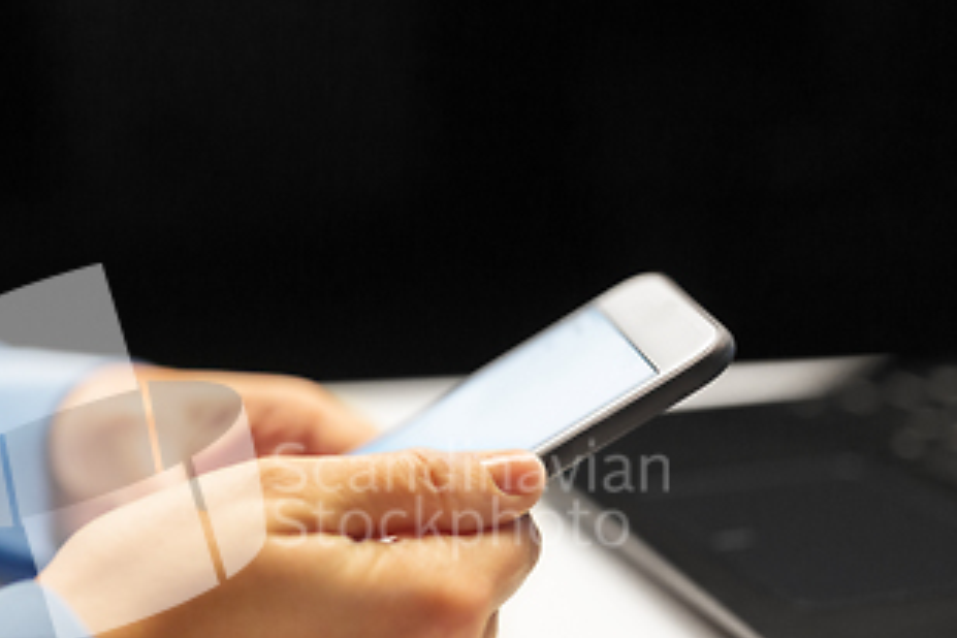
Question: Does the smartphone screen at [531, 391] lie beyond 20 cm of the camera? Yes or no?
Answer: yes

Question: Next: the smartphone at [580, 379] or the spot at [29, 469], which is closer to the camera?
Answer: smartphone at [580, 379]

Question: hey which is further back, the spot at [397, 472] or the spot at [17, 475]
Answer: spot at [17, 475]

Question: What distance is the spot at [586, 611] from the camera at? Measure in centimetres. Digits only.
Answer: 39.4

